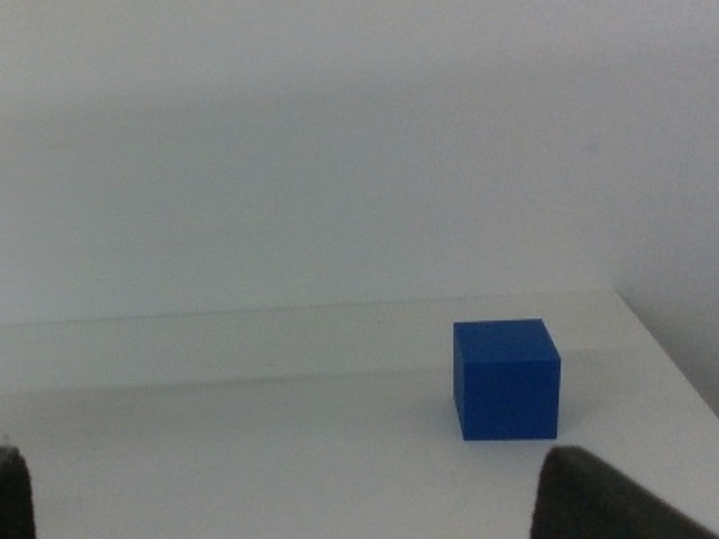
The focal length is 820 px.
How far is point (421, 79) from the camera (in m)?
0.585
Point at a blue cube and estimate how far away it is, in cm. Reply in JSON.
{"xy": [506, 361], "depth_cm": 44.0}
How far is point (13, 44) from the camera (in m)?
0.604
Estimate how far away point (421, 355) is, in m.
0.565
